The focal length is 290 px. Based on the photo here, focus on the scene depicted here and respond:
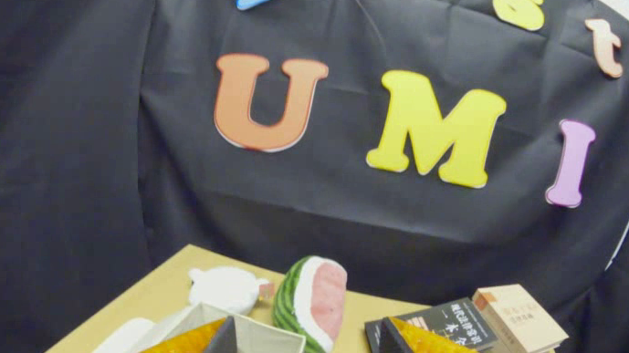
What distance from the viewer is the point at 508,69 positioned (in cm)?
66.9

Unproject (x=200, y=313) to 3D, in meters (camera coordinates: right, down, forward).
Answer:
(-0.189, 0.253, 0.406)

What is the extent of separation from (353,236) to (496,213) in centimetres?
43.6

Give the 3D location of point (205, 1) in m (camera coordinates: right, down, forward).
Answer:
(-0.370, -0.693, 0.775)

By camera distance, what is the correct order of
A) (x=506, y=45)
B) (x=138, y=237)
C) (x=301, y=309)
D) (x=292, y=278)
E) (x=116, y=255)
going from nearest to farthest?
(x=301, y=309), (x=292, y=278), (x=506, y=45), (x=116, y=255), (x=138, y=237)

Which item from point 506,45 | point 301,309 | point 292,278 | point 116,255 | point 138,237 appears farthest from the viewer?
point 138,237

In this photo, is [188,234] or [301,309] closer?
[301,309]

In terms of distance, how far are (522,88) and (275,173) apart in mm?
801

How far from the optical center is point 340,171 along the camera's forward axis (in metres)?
0.812

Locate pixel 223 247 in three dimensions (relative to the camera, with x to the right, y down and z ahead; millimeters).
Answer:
(-306, 268, 924)

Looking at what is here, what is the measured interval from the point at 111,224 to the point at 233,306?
61.6cm

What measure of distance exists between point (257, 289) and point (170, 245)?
558 mm

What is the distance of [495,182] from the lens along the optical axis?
73.4cm

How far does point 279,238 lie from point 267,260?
0.340 ft

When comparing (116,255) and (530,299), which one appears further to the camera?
(116,255)

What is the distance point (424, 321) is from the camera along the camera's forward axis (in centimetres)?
53.6

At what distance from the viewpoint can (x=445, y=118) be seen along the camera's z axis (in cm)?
73.9

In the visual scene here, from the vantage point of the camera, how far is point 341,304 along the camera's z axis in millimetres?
564

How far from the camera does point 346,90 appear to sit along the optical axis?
0.774 meters

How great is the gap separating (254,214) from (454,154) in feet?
2.021

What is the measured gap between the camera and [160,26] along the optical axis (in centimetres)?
78.1

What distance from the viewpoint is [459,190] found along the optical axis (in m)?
0.756
